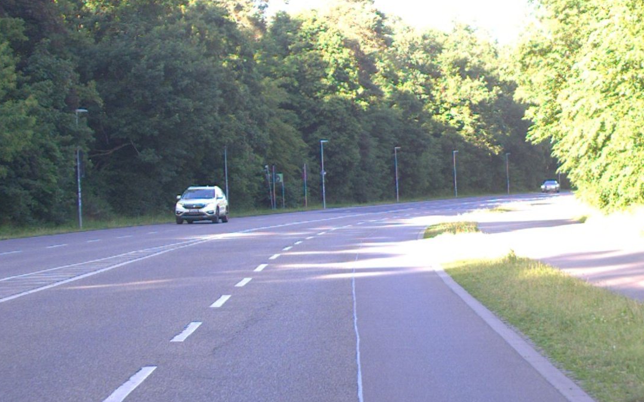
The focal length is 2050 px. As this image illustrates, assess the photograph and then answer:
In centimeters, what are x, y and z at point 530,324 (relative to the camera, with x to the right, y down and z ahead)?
(234, 137, 2287)

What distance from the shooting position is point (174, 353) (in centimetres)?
1899

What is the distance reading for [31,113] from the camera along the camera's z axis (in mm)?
72591

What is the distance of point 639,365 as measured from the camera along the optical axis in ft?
56.3

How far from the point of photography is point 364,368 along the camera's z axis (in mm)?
17307

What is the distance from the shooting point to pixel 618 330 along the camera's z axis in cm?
2025

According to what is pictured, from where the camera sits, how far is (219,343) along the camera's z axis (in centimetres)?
1988

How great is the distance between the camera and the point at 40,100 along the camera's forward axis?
72988 millimetres

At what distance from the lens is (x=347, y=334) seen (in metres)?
21.3

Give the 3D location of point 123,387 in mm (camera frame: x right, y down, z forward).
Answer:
(-1517, 1423, 15686)

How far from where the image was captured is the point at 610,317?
889 inches

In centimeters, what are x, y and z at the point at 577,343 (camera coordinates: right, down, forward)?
(247, 136, 1972)
